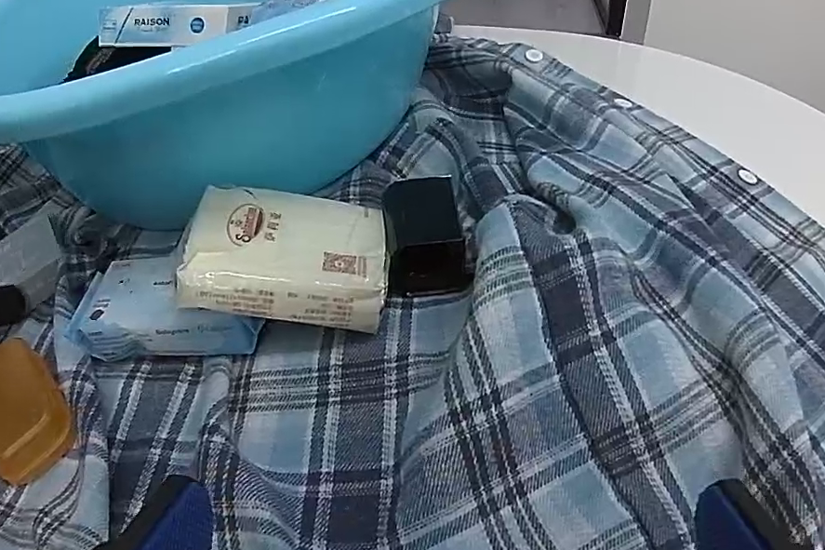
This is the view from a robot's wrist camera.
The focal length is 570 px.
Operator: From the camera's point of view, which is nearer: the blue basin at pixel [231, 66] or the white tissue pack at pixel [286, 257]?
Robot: The blue basin.
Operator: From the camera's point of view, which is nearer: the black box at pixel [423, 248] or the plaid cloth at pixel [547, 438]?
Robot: The plaid cloth.
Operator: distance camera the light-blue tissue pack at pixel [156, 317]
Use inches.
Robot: 7.6 in.
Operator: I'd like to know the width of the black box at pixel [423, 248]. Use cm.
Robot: 2.8 cm.
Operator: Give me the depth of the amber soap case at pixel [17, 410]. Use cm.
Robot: 16.9 cm.
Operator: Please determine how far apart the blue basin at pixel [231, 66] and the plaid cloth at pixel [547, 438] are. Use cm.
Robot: 15.2 cm.
